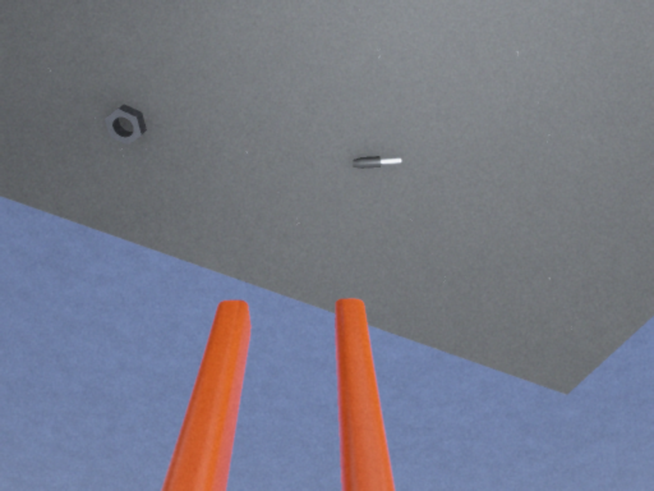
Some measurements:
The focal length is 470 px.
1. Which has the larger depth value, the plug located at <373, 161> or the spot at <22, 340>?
The spot at <22, 340>.
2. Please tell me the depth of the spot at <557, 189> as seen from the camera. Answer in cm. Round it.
~42 cm.
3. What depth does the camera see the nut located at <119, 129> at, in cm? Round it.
~38 cm.
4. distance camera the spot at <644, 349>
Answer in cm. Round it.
~162 cm.
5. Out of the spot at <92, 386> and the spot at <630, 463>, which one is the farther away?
The spot at <630, 463>.
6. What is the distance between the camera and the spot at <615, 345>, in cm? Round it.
~52 cm.
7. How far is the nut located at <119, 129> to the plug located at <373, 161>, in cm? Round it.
~21 cm.
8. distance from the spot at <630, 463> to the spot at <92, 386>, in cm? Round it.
~220 cm.
